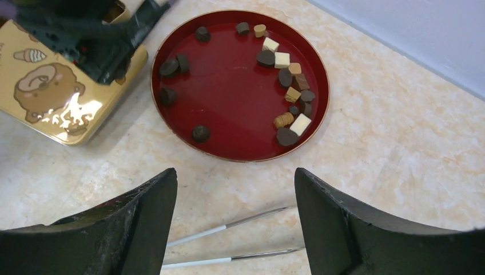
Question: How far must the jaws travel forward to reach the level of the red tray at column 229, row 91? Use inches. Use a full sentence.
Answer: The fingertips would draw level with the red tray at column 229, row 91 after a forward move of 10.2 in.

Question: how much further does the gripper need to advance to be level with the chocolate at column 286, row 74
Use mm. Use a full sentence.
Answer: Projected onto the approach axis, the distance from the fingertips to the chocolate at column 286, row 74 comes to 286 mm.

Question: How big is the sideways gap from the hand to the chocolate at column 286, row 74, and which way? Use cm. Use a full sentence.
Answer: To be in line with the chocolate at column 286, row 74, the fingertips should slide 8.1 cm to the right.

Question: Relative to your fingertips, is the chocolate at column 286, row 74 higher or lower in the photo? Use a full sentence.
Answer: In the photo, the chocolate at column 286, row 74 appears higher than the fingertips.

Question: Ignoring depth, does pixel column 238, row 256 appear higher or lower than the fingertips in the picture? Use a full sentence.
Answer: In the picture, pixel column 238, row 256 appears lower than the fingertips.

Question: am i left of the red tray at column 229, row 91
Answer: No.

